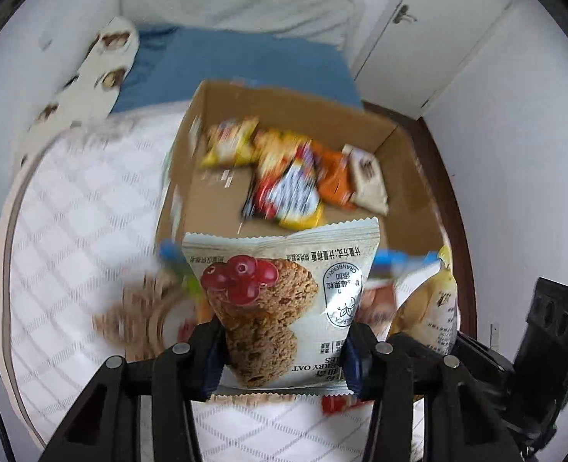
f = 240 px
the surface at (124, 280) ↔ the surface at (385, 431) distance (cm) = 30.3
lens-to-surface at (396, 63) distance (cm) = 141.0
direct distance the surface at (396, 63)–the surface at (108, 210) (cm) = 210.8
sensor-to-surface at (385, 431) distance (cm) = 3.9
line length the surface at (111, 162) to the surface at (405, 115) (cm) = 241.0
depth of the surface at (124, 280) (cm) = 24.1
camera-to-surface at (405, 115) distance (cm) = 190.0
